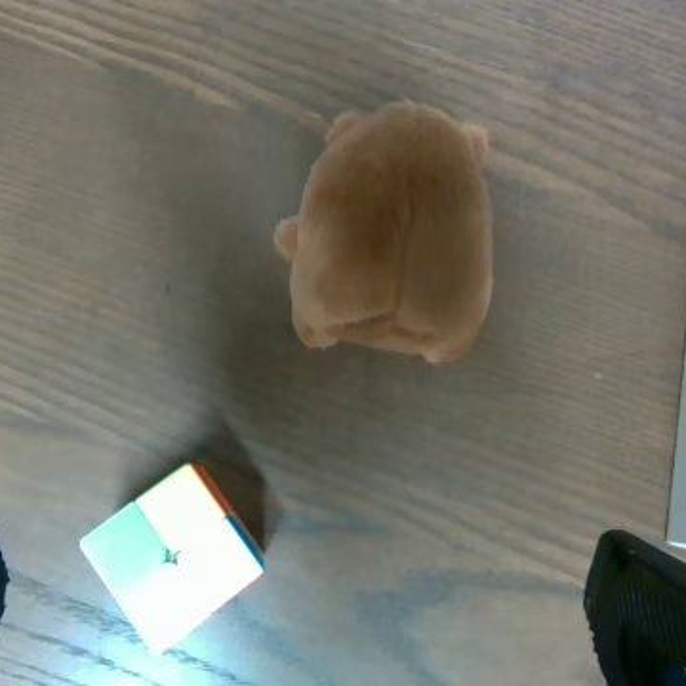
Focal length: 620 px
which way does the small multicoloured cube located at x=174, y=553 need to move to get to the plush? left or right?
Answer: Right
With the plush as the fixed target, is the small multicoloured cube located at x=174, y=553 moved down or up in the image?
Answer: Up
